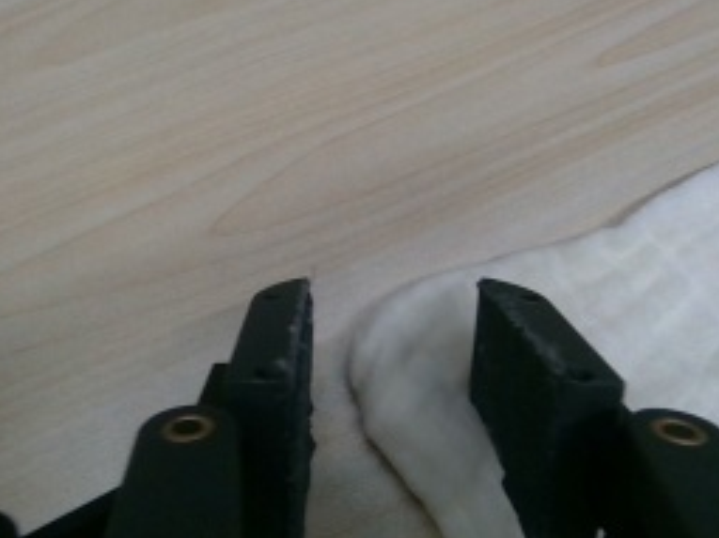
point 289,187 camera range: 13 centimetres
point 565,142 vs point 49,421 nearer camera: point 49,421
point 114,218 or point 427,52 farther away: point 427,52
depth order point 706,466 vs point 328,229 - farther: point 328,229
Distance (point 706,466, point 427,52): 12 centimetres
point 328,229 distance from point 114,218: 5 centimetres
